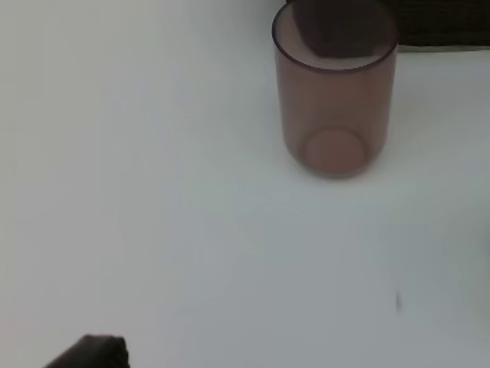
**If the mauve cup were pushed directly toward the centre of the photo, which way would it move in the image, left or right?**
left

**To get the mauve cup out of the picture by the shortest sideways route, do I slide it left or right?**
right

